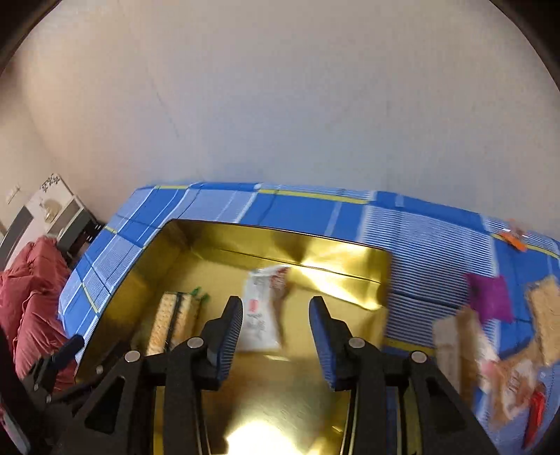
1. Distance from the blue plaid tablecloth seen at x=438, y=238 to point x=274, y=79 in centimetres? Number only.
28.4
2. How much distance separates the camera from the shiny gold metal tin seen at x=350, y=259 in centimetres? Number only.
18.4
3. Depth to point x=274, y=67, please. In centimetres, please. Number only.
21.2
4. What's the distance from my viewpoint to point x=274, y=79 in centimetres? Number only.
22.6
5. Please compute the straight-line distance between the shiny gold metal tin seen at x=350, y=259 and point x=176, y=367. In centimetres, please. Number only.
16.3
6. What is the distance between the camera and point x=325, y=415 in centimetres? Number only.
12.6
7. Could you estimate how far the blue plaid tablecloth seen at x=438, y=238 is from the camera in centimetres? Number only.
19.3
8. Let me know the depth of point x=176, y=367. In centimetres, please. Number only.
6.0
